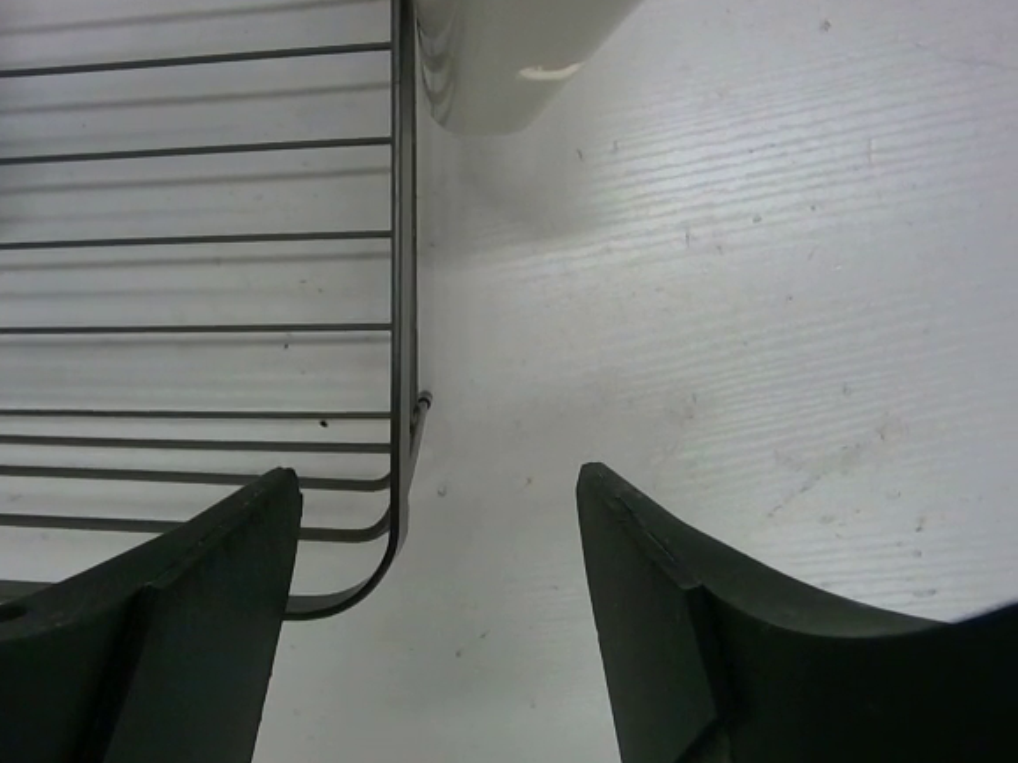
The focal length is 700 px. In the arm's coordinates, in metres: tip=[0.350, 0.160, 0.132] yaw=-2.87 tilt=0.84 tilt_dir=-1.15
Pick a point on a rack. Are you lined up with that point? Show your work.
Rack: at (145, 433)
Going straight down, the gripper lands at: (496, 430)
Error right in the picture ~ -0.139 m
Error up in the picture ~ -0.002 m
Picture right, in the arm's axes = (cos(yaw), sin(yaw)) = (cos(-2.87), sin(-2.87)) = (-0.963, -0.268)
Picture up, in the arm's axes = (-sin(yaw), cos(yaw)) = (0.268, -0.963)
Move = error right * picture right + error up * picture up = -0.139 * (-0.963, -0.268) + (-0.002) * (0.268, -0.963) = (0.133, 0.039) m
Goal = tip + move = (0.350, 0.160) + (0.133, 0.039) = (0.483, 0.199) m
Distance to move = sqrt(0.133**2 + 0.039**2) = 0.139 m
Lined up (within 0.02 m)? 0.139 >= 0.02, so no
